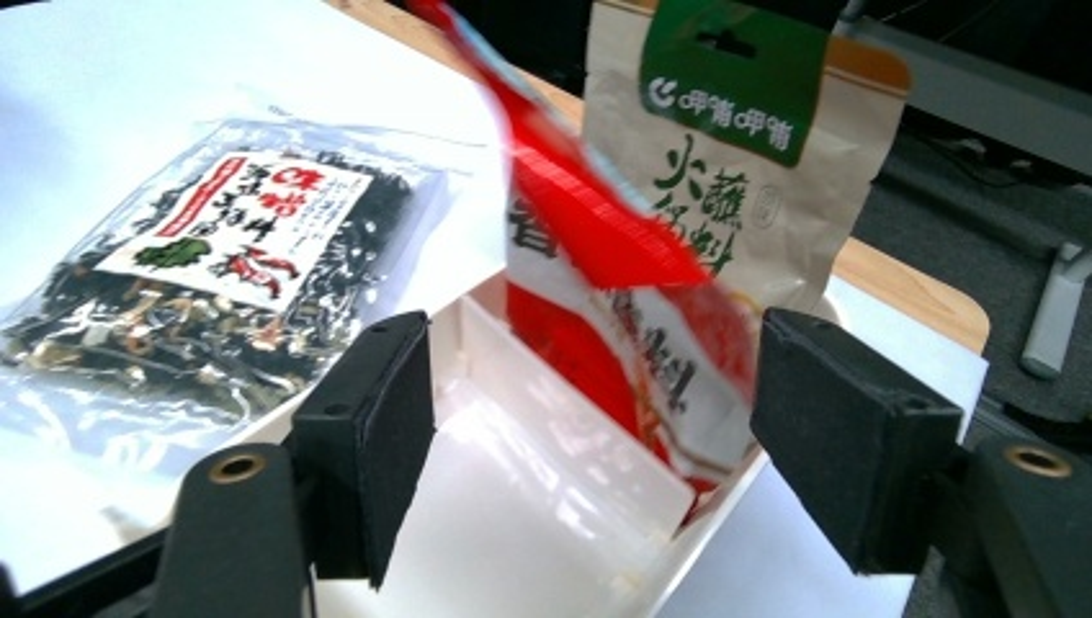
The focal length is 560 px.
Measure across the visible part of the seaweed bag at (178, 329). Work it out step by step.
Real size ≈ 26.2 cm
Endpoints: (57, 444), (389, 131)
Size in pixels = √((389 - 57)² + (444 - 131)²) = 456 px
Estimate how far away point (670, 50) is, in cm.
21.3
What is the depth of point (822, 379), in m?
0.081
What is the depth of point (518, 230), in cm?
23.2
